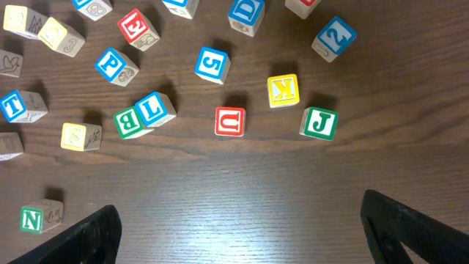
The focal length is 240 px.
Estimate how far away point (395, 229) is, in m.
0.075
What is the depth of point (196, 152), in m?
0.291
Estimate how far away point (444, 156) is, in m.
0.256
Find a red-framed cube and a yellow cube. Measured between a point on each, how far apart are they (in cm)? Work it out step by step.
Red-framed cube: pixel (230, 116), depth ≈ 25.4 cm
Yellow cube: pixel (282, 84), depth ≈ 24.7 cm
Gap in the image plane ≈ 6.3 cm
Depth gap = 25.4 - 24.7 = 0.7 cm
Distance = √(gap in the image plane² + depth gap²) = √(6.3² + 0.7²) = 6.3 cm
